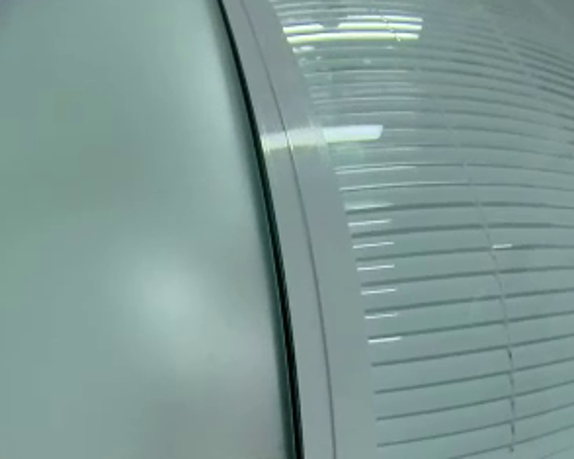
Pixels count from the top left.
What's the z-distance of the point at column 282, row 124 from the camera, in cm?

27.5 centimetres

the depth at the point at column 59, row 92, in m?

0.339 metres

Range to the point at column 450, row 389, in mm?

210 millimetres

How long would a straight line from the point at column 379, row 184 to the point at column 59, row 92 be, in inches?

16.2 inches

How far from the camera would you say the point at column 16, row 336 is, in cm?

21.2 centimetres

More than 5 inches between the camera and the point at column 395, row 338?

yes

